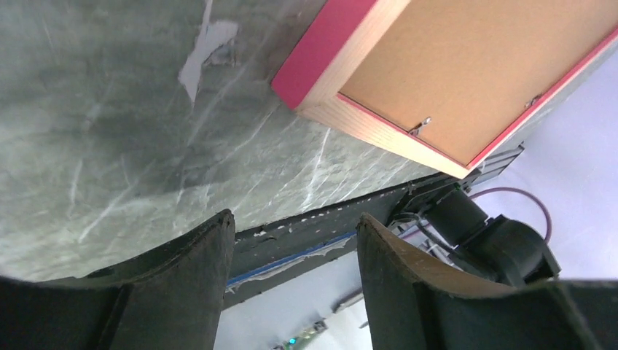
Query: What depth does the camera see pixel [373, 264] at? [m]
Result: 0.101 m
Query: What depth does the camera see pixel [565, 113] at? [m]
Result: 0.544 m
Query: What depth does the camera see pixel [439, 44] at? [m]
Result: 0.162 m
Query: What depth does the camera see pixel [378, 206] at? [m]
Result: 0.336 m
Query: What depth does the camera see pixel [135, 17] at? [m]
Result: 0.087 m
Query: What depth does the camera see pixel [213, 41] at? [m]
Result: 0.104 m
